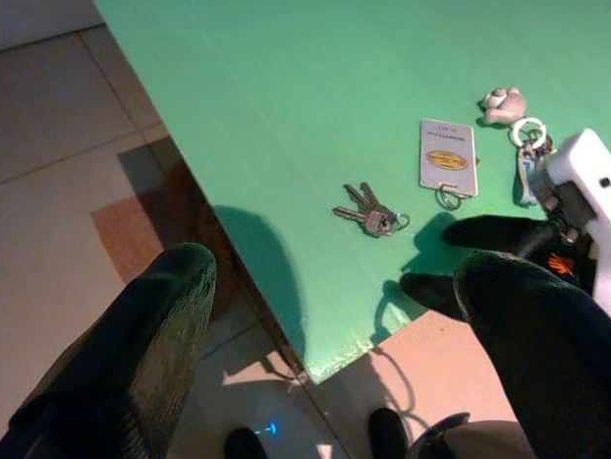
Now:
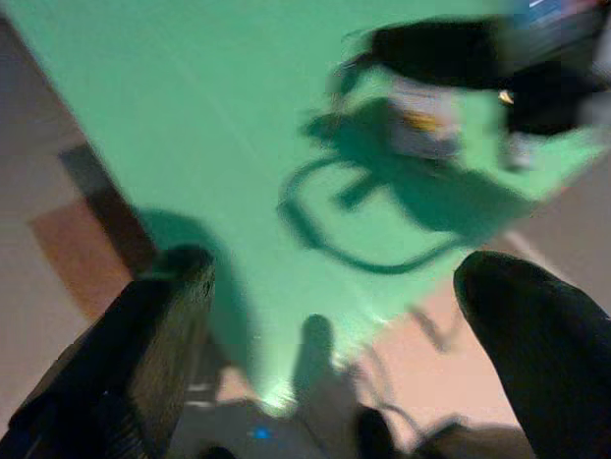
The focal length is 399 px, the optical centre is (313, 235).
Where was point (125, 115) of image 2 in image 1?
[213, 143]
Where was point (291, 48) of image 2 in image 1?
[342, 93]
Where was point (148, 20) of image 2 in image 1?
[231, 66]
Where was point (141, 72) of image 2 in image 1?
[226, 109]
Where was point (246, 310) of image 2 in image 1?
[299, 299]
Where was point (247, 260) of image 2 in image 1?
[301, 262]
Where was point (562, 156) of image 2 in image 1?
hidden
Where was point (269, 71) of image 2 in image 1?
[324, 112]
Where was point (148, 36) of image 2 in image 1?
[231, 80]
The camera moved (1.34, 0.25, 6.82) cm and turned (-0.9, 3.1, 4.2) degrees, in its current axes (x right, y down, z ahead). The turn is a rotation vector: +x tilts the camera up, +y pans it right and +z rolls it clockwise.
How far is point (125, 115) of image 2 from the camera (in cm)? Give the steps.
Match in image 1: (213, 143)
Lens distortion: small
Corrected for the turn = (213, 143) rotated by (0.9, -3.1, -4.2) degrees = (182, 143)
Parallax in x = 182 - 125 = 57 px
Pixels from centre = 182 - 313 = -131 px
Depth = (focal length * move right - pixels from centre * move ahead) / parallax = (399 * 1.34 - (-131) * 6.82) / 57 = (534.66 - (-893.42)) / 57 = 1428.08 / 57 = 25.1 cm
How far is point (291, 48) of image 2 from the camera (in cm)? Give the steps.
Match in image 1: (342, 93)
Lens distortion: small
Corrected for the turn = (342, 93) rotated by (0.9, -3.1, -4.2) degrees = (310, 85)
Parallax in y = 85 - 48 = 37 px
Pixels from centre = 85 - 235 = -150 px
Depth = (focal length * move down - pixels from centre * move ahead) / parallax = (399 * 0.25 - (-150) * 6.82) / 37 = (99.75 - (-1023)) / 37 = 1122.75 / 37 = 30.3 cm
